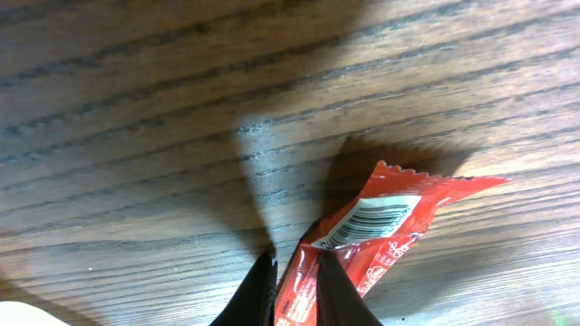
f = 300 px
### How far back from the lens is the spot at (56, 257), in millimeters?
79 millimeters

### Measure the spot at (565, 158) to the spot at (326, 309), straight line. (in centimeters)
7.5 centimeters

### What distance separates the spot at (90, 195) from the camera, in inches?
2.5 inches

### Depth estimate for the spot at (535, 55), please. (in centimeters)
5.4 centimeters

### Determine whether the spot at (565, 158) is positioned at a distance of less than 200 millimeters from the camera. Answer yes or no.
yes

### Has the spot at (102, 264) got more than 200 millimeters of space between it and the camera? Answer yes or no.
no

